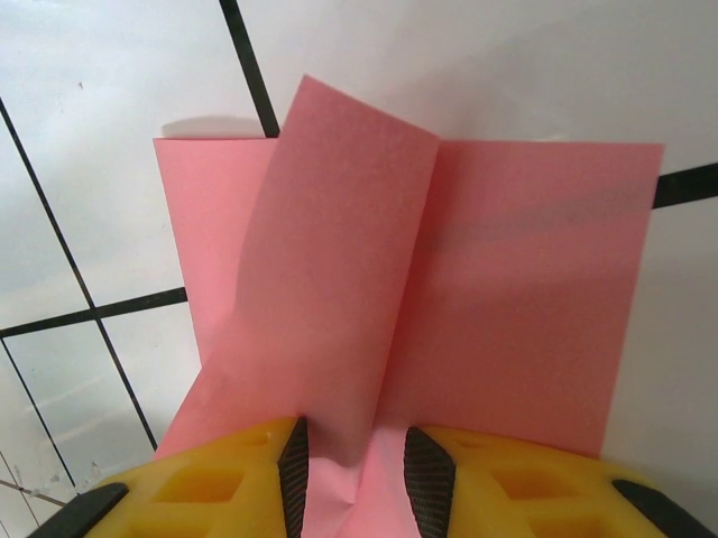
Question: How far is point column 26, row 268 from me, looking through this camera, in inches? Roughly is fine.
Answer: Approximately 6 inches.

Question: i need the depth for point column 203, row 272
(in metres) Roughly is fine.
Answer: Approximately 0.09 metres.

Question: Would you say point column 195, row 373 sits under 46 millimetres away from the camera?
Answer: No.

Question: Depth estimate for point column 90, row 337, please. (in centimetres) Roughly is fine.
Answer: Approximately 14 centimetres.

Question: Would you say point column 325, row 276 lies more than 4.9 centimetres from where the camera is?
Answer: Yes.

